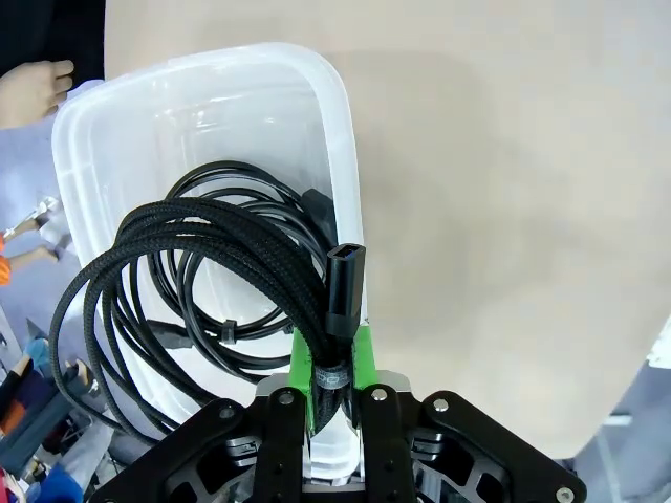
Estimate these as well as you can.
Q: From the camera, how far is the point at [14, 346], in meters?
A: approximately 2.467 m
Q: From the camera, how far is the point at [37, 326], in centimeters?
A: approximately 225.7 cm
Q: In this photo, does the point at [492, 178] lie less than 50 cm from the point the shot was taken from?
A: yes
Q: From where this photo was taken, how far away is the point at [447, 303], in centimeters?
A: approximately 32.9 cm
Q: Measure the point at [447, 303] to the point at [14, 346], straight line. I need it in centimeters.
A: approximately 372.9 cm
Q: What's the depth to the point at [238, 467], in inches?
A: approximately 3.9 in
